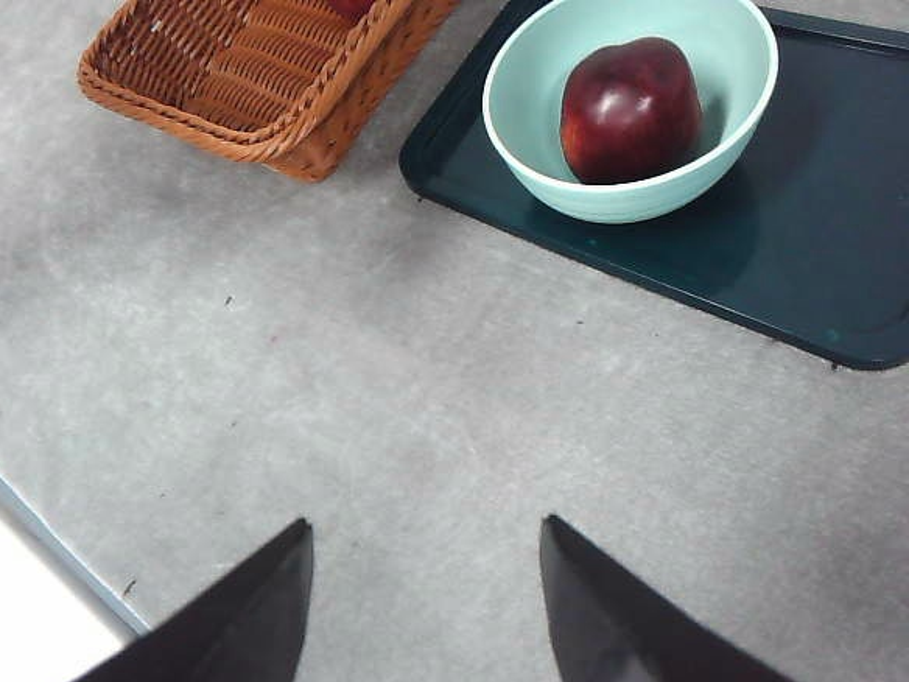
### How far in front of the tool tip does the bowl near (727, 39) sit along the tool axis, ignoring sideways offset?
9.2 inches

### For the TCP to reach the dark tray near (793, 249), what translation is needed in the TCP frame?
6.2 inches right; 0.4 inches up; 7.8 inches forward

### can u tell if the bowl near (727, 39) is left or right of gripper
right

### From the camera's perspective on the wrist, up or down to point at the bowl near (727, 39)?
up

